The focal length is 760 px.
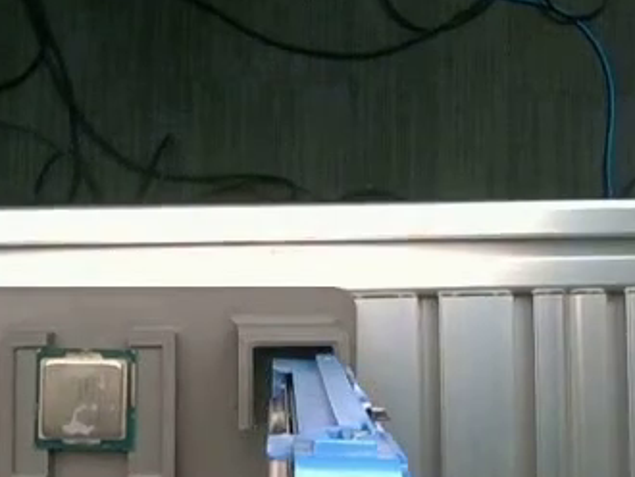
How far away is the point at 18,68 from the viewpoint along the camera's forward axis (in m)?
1.104

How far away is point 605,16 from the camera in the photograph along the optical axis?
119.0 centimetres

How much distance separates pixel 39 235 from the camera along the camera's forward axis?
299 mm

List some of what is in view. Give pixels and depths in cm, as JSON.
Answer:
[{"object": "square silver processor chip", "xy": [87, 401], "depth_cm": 27.9}, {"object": "ribbed aluminium table", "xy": [632, 420], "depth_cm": 32.0}, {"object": "grey plastic parts tray", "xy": [191, 322], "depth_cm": 29.4}]

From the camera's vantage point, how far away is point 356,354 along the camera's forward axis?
0.309 metres

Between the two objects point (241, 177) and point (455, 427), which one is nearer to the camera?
point (455, 427)

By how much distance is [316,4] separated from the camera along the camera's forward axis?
3.762ft

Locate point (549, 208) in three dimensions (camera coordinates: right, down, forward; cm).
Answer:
(9.6, -1.2, 32.0)

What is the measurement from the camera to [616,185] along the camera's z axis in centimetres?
118.9

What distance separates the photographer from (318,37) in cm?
114.6

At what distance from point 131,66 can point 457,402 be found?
36.57 inches

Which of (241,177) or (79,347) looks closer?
(79,347)

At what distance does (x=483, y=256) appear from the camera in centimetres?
31.8

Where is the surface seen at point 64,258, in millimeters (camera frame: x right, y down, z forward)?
(-101, 8, 300)

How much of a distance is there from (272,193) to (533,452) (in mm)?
845

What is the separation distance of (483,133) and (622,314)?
0.875m

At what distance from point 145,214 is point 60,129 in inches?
34.43

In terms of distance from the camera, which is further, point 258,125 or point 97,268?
point 258,125
